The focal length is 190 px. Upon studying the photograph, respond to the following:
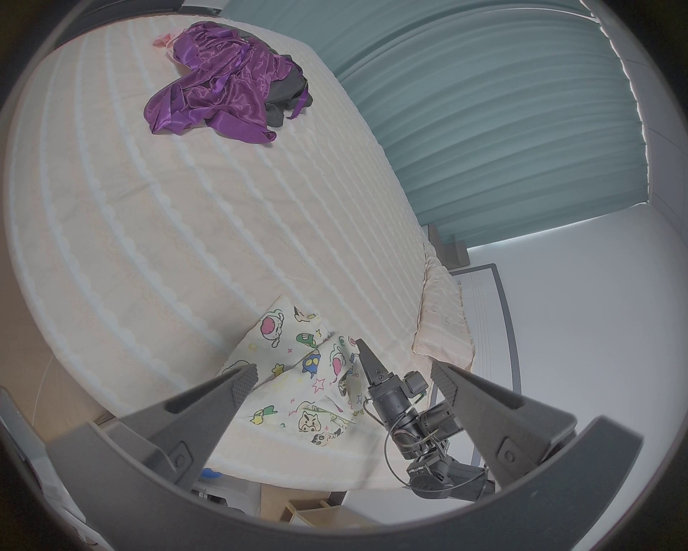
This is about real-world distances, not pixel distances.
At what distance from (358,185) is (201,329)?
63.3 centimetres

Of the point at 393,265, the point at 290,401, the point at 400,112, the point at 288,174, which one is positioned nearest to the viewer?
the point at 290,401

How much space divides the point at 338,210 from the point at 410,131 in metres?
1.128

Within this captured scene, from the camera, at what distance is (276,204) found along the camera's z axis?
0.347 metres

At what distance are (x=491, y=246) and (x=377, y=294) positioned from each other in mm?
1470

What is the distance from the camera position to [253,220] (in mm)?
304

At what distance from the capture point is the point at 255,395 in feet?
0.709

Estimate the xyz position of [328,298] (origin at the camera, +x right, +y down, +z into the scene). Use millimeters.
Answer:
(-32, 51, 407)

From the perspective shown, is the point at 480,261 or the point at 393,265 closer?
the point at 393,265

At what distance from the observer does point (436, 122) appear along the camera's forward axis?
962mm

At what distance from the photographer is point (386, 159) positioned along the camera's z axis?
1022mm

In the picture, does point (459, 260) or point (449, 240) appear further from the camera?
point (449, 240)

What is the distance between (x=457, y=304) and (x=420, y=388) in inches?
39.16

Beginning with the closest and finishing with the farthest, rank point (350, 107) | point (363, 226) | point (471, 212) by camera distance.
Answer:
point (363, 226) → point (350, 107) → point (471, 212)

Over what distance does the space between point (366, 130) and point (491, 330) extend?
1369 millimetres

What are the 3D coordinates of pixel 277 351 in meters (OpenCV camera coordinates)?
(-0.096, 0.112, 0.257)

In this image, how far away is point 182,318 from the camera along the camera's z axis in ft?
0.632

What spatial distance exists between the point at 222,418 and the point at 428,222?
1.814 meters

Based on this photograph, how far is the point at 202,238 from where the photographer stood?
231 mm

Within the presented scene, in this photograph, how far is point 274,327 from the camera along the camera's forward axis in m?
0.265

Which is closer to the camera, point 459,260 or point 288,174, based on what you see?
point 288,174

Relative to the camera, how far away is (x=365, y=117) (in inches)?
43.24

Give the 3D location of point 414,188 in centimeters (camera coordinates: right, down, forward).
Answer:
(57.9, -70.1, 136.2)
